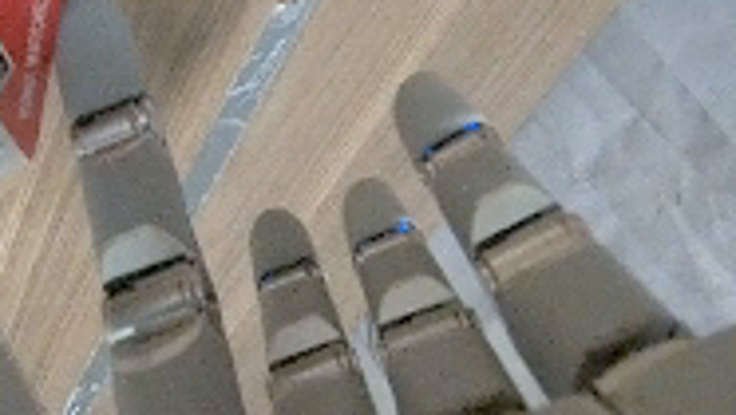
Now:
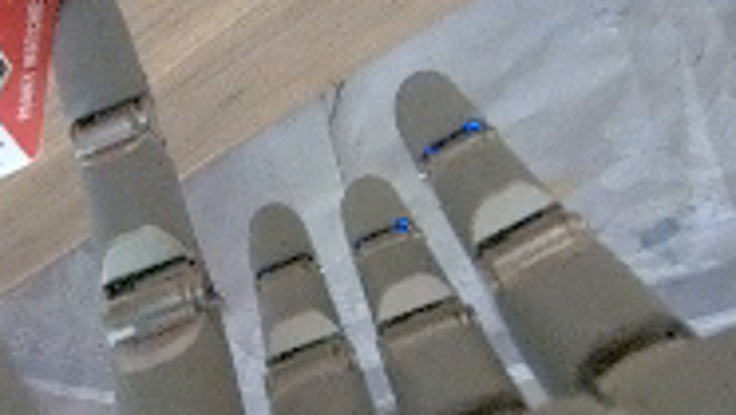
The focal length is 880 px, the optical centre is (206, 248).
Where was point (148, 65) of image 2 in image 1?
hidden
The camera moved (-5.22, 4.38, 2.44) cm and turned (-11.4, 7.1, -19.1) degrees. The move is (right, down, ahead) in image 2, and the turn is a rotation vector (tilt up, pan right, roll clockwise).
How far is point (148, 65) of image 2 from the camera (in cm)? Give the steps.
In image 1: hidden, so can't triangulate
Depth ≈ 44.3 cm
